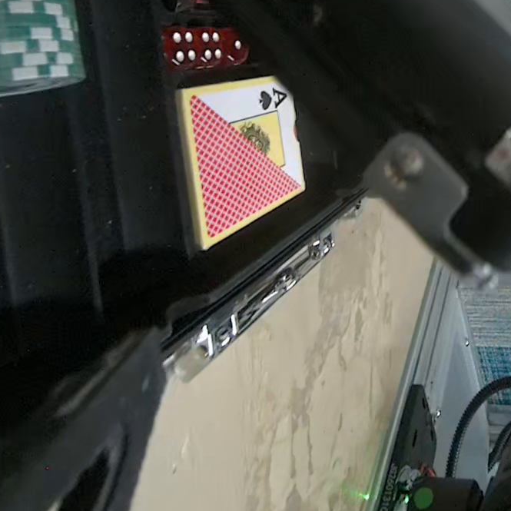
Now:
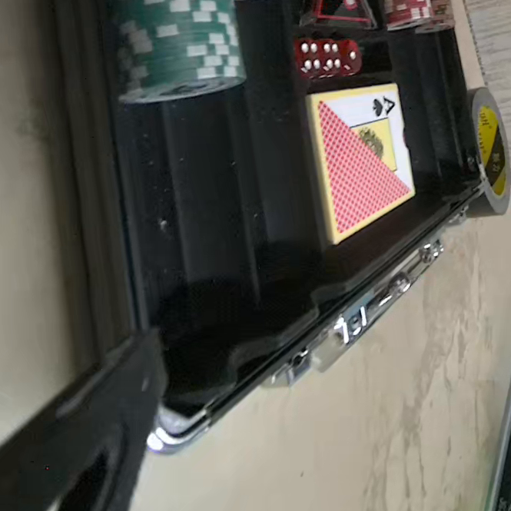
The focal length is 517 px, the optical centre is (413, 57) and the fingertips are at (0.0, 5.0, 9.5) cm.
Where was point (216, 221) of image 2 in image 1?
[51, 234]
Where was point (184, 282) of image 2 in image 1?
[7, 304]
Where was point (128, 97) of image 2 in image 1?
out of view
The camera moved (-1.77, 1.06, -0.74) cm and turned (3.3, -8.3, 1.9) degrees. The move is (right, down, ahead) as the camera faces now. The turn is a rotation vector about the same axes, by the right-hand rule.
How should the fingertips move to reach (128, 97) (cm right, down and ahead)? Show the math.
Match in image 1: out of view, so can't triangulate
Depth by eye: about 15.5 cm
Right of the camera = (x - centre x) * depth / focal length = (128 - 413) * 15.5 / 517 = -8.5 cm
Down from the camera = (y - centre y) * depth / focal length = (97 - 57) * 15.5 / 517 = 1.2 cm
Offset = (right, down, depth) - fingertips = (-8.5, 1.2, 15.5) - (0.0, 5.0, 9.5) = (-8.5, -3.8, 6.0) cm
Between the fingers? no
